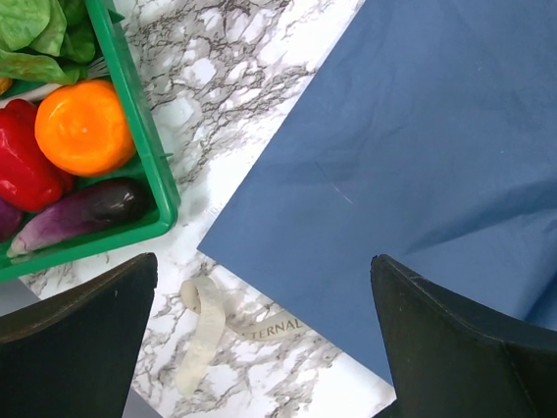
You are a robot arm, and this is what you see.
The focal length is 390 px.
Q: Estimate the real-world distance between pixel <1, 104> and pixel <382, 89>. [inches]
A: 13.7 in
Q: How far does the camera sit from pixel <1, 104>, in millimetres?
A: 352 mm
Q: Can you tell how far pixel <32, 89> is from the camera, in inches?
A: 14.0 in
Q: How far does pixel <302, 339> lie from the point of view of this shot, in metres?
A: 0.381 m
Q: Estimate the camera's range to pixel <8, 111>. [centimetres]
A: 31.3 cm
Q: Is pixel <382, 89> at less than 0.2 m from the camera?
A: Nope
